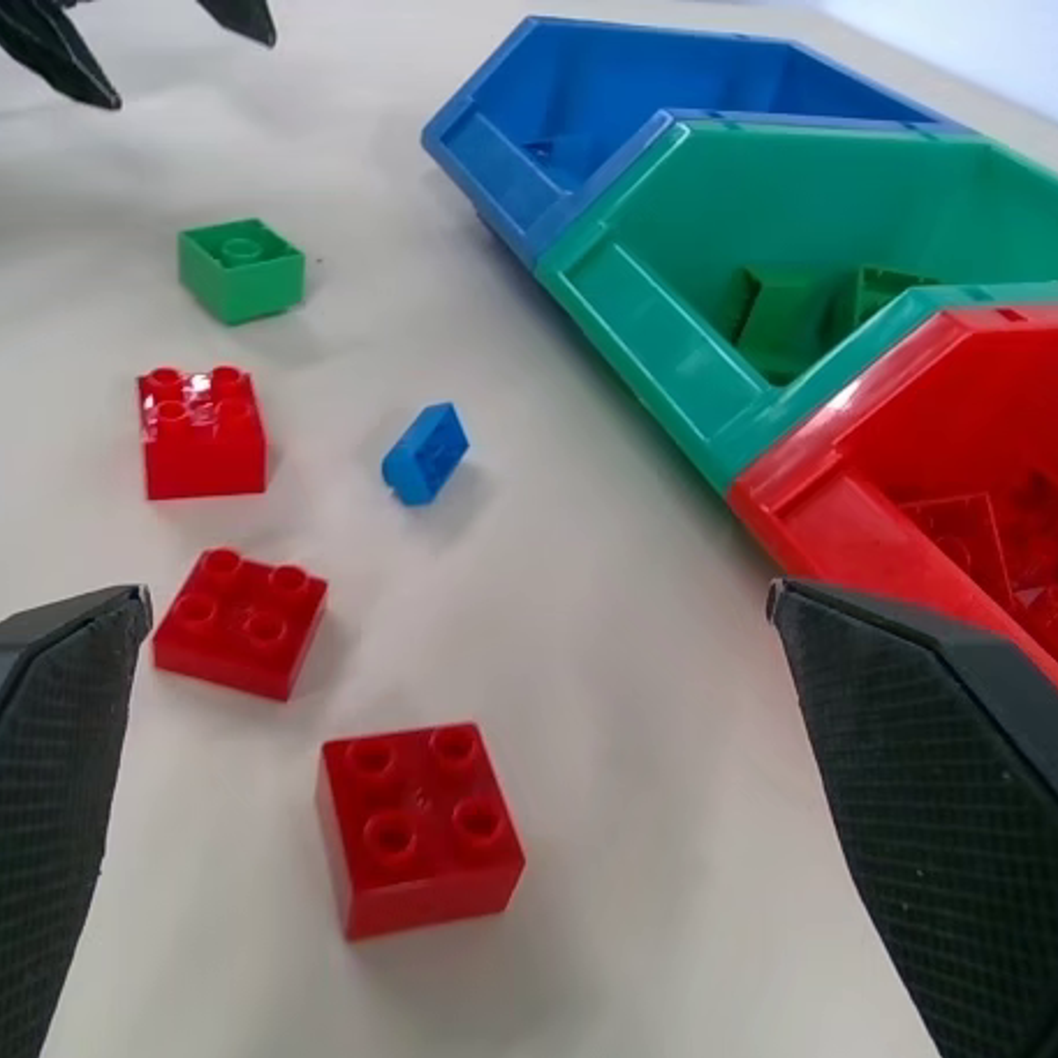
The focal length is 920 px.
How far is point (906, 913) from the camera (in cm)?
7.7
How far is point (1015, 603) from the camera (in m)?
0.217
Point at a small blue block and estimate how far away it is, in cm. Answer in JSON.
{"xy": [431, 445], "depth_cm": 25.3}
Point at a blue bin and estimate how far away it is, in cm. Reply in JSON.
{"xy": [570, 98], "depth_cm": 38.1}
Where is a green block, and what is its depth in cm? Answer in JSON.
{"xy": [241, 272], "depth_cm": 29.2}
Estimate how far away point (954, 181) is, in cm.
32.8
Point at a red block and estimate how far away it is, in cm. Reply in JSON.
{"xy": [417, 823], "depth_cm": 16.0}
